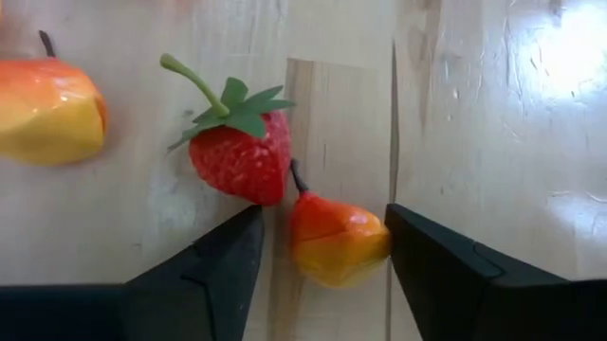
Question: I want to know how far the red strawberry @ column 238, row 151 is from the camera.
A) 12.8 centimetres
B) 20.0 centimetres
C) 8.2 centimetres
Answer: C) 8.2 centimetres

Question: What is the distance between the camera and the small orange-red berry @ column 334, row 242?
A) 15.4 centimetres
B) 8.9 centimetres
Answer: B) 8.9 centimetres

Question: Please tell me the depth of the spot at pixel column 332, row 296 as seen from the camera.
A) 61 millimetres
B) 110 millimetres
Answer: B) 110 millimetres

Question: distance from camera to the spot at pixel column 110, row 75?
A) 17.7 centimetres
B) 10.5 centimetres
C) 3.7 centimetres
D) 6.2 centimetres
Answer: B) 10.5 centimetres

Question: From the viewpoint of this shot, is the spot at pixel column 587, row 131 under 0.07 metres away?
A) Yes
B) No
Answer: B) No

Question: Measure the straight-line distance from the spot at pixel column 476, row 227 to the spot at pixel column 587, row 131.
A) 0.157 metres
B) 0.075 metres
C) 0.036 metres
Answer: B) 0.075 metres

